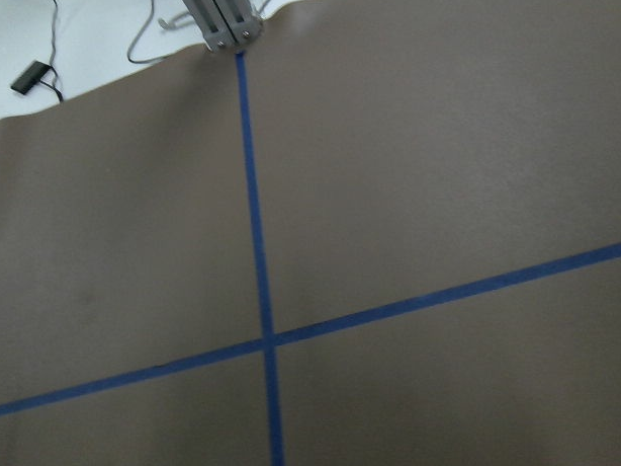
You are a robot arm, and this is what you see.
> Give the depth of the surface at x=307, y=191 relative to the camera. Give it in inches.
17.9
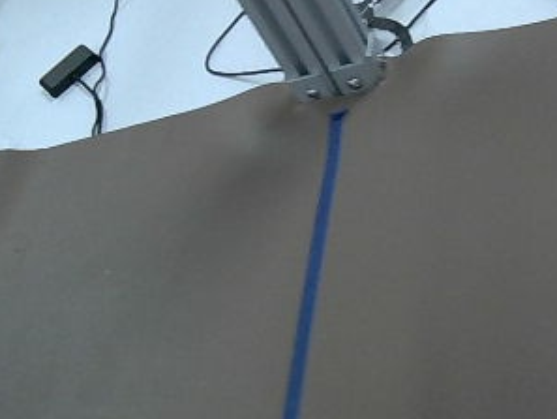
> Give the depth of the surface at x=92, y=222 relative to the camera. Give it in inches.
26.3
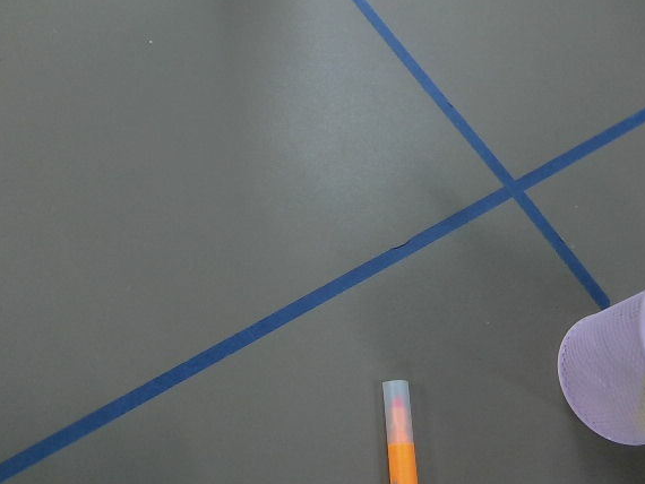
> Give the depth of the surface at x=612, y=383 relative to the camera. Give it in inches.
11.0
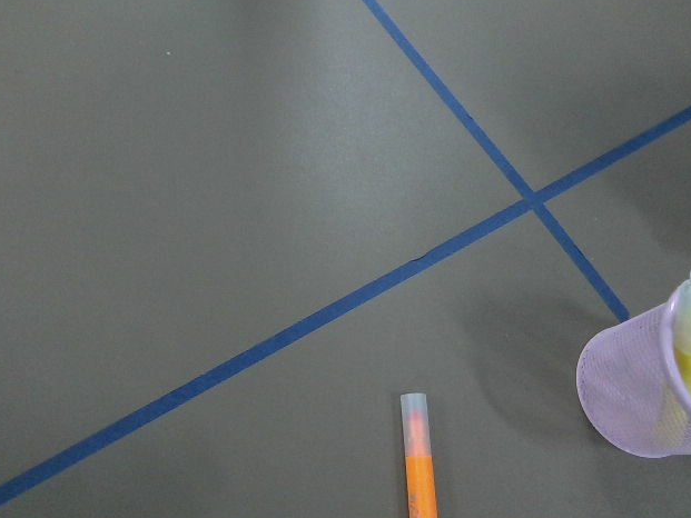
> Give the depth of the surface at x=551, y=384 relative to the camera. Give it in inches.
12.8
